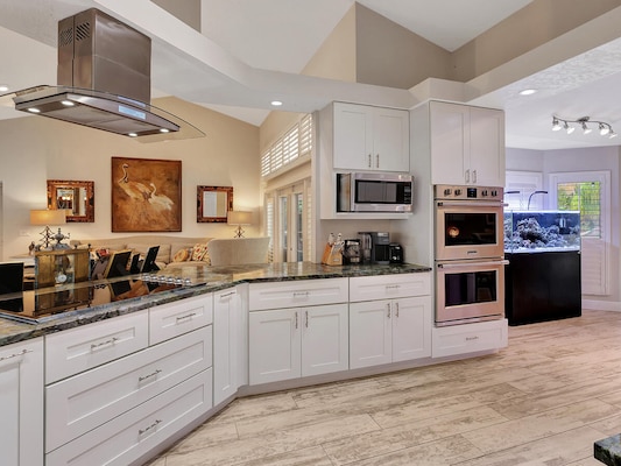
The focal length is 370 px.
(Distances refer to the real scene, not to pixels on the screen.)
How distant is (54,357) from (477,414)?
8.07ft

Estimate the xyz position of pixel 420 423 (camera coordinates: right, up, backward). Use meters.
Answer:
(0.71, -1.23, -2.39)

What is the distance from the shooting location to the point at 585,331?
4.35 metres

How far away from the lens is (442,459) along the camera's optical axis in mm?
2018

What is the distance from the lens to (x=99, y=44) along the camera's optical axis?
2.00 m

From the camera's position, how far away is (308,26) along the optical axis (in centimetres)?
405

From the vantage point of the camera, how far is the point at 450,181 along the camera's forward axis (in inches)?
131

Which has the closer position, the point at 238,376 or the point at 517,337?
the point at 238,376

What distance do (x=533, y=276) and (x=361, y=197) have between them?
9.83ft

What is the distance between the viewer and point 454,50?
13.0ft

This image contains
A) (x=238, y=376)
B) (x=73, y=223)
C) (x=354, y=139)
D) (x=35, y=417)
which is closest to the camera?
(x=35, y=417)

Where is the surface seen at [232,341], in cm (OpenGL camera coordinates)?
(-54, -76, -263)

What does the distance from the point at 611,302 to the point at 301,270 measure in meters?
5.12

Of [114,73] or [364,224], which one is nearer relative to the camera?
[114,73]

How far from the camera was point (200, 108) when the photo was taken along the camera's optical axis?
784 cm

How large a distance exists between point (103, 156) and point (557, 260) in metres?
7.78

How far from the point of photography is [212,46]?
8.63ft

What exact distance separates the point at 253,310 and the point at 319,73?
303 centimetres

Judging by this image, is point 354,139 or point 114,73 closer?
point 114,73

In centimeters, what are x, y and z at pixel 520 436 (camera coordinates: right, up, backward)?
(127, -123, -221)

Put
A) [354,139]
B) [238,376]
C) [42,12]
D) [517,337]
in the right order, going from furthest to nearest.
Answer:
1. [517,337]
2. [354,139]
3. [238,376]
4. [42,12]

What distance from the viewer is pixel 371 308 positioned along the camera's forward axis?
121 inches

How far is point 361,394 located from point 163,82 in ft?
9.28
